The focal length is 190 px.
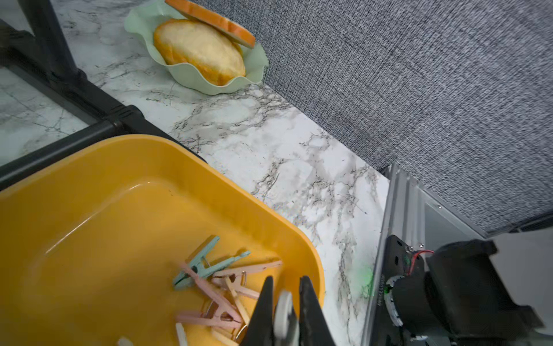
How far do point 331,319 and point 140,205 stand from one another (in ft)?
0.805

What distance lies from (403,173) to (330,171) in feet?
0.744

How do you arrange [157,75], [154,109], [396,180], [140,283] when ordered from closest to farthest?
[140,283] → [154,109] → [157,75] → [396,180]

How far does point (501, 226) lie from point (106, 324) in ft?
2.328

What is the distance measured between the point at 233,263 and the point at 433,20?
18.21 inches

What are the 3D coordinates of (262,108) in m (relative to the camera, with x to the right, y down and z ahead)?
(-0.040, -0.126, 0.383)

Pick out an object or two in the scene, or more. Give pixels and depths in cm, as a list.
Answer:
- orange tray (89, 195): 17.7 cm

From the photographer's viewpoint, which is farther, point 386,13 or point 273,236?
point 386,13

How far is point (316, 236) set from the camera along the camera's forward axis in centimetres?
27.8

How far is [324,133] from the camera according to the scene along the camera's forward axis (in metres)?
0.423

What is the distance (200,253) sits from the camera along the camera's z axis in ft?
0.655

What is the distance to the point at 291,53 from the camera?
444mm

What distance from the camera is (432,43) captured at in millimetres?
335

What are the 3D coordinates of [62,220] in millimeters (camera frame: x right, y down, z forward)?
(-189, 35, 165)

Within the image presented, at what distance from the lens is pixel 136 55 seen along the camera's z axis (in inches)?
12.67

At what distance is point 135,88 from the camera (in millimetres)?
285

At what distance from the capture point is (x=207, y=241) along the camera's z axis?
0.701 ft

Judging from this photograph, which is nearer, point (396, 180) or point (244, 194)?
point (244, 194)
